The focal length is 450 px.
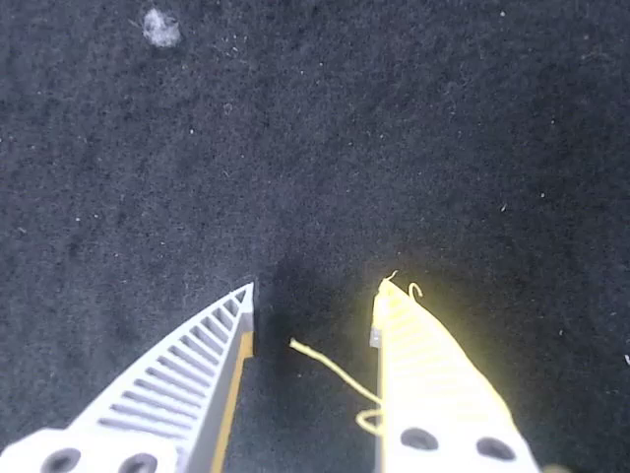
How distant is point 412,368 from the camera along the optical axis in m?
0.095

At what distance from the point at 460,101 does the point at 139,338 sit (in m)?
0.127

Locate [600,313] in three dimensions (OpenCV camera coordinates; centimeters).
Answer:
(9.3, 2.6, 14.0)

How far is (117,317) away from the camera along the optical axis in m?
0.142

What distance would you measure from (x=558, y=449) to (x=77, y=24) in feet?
0.666

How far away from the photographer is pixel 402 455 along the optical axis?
7.2 centimetres

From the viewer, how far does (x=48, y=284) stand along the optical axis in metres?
0.143

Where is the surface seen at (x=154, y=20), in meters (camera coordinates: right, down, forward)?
(-0.048, -0.068, 0.146)

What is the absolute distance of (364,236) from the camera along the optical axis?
142mm

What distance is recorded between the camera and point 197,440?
7.2 centimetres

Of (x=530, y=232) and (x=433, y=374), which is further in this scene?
(x=530, y=232)

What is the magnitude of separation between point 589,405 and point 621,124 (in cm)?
8.9

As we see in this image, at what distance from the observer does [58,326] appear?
14.2 cm

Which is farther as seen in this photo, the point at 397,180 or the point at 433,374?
the point at 397,180

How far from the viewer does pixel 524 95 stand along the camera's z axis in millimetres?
144

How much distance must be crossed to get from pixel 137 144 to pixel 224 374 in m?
0.087

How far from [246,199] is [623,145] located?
0.398ft

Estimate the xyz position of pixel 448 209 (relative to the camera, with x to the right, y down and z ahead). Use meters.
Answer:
(0.046, -0.007, 0.142)

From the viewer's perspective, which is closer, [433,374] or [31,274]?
[433,374]

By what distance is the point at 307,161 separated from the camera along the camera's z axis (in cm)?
14.3

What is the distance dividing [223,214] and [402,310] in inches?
2.52
